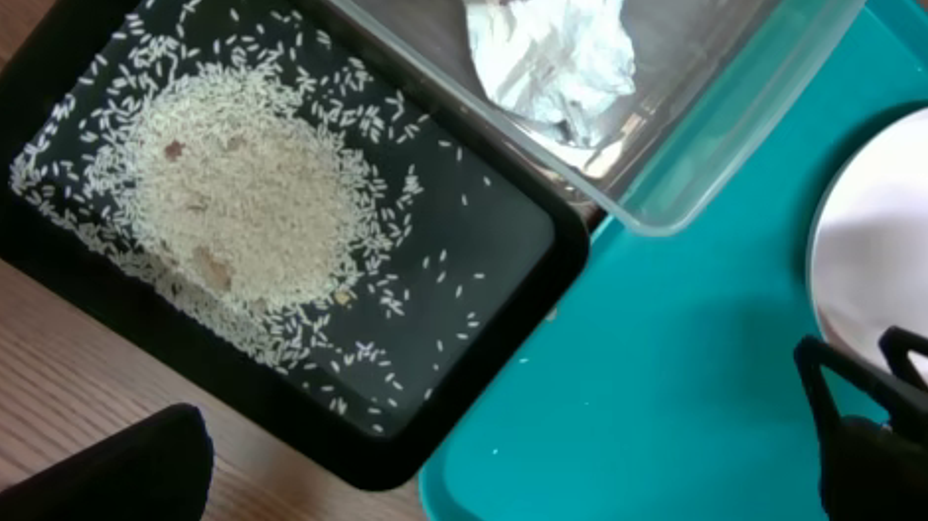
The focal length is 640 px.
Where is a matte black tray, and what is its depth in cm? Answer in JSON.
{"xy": [520, 233], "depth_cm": 36.6}
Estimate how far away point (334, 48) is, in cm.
33.7
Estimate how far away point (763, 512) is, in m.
0.415
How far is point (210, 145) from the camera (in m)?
0.335
